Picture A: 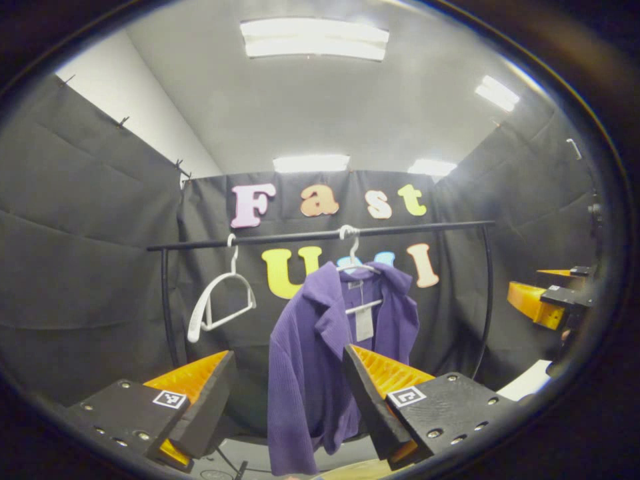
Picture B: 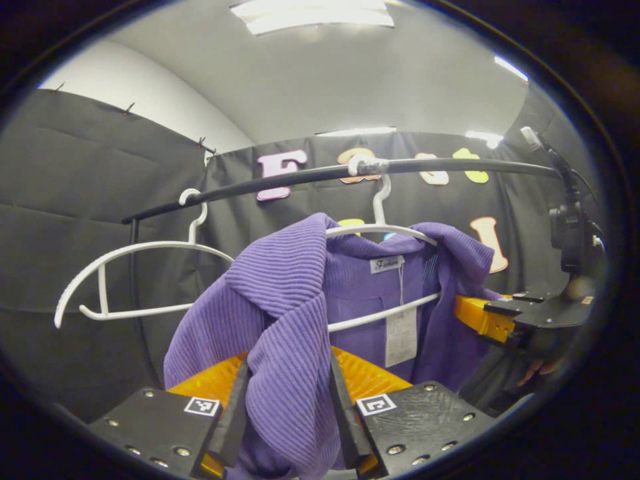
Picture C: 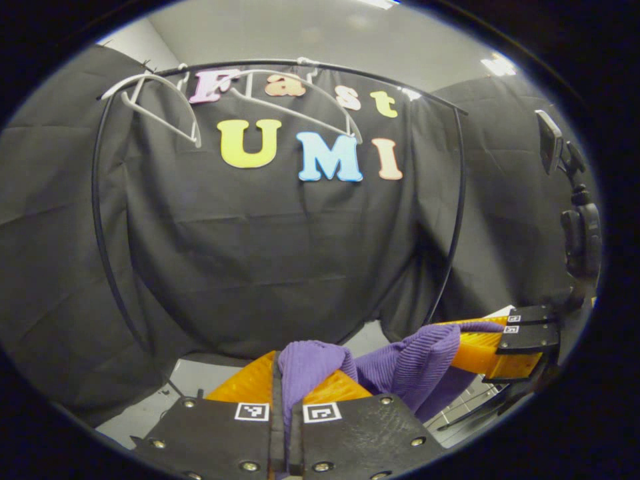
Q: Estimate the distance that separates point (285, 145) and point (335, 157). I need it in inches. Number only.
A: 9.8
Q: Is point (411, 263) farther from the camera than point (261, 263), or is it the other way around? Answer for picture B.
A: point (411, 263)
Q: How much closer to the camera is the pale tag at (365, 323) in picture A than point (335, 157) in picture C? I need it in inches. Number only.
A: 21.2
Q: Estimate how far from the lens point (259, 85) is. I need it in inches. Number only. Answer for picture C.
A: 33.4
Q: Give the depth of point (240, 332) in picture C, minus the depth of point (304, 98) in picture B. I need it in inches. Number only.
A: -46.0
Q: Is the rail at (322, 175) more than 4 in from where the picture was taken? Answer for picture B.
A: Yes.
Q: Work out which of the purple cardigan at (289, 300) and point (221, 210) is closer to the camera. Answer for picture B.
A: purple cardigan at (289, 300)
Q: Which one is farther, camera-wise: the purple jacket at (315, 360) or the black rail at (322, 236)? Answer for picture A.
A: black rail
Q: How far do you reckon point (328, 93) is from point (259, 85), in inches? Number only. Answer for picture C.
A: 15.5
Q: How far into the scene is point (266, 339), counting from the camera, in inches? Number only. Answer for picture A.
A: 36.8
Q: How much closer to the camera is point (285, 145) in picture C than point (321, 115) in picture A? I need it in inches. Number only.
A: 54.8
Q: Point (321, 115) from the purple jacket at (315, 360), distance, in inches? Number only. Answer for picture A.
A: 111.6
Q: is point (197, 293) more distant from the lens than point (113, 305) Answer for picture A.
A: Yes.
